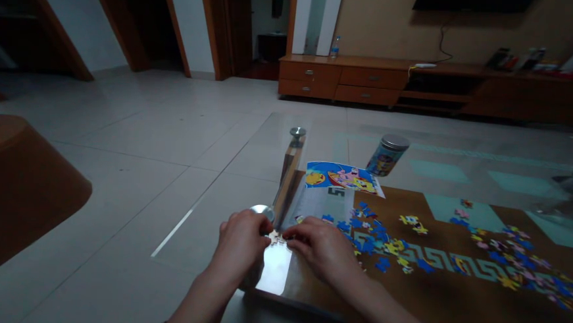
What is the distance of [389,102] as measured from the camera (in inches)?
66.02

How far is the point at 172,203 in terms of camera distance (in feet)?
2.868

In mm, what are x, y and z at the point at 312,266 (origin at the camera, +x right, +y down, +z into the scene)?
(32, 173, 302)

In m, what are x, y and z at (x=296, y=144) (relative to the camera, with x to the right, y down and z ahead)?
(0.031, -0.079, 0.684)

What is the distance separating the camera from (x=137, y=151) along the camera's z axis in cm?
105.0

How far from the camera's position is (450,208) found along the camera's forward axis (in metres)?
0.442

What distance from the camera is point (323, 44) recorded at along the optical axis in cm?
150.6

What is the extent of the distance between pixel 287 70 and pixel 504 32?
155.9 cm

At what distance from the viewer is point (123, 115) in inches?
53.23

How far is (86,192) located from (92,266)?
0.381 meters

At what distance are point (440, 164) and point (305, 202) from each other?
0.447 metres

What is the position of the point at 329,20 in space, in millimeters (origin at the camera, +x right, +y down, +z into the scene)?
(341, -1464, 1393)

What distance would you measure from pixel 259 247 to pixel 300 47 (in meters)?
1.946

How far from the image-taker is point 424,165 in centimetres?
54.1

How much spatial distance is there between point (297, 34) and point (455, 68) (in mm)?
1268

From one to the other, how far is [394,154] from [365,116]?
1.322 meters

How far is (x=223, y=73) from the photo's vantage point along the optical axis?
2114mm

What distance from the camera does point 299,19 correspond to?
4.629 feet
